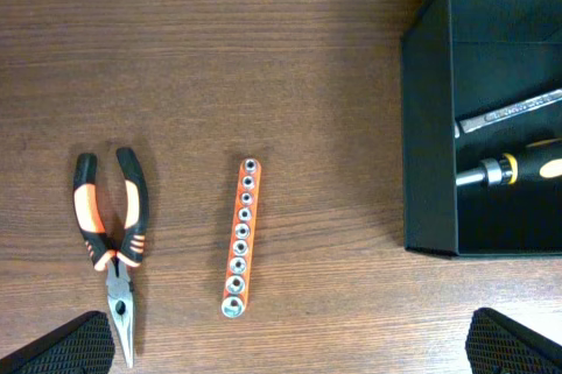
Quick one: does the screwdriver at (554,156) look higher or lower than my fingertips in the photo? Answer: higher
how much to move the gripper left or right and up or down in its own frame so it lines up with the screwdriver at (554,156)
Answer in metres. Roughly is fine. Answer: right: 0.20, down: 0.03
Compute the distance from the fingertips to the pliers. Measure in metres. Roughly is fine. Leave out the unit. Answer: 0.23
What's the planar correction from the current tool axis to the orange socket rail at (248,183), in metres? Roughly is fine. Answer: left: 0.03, down: 0.05
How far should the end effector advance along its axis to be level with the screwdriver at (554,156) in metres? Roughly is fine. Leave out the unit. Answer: 0.20
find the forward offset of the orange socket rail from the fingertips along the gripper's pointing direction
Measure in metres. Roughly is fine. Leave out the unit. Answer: 0.20
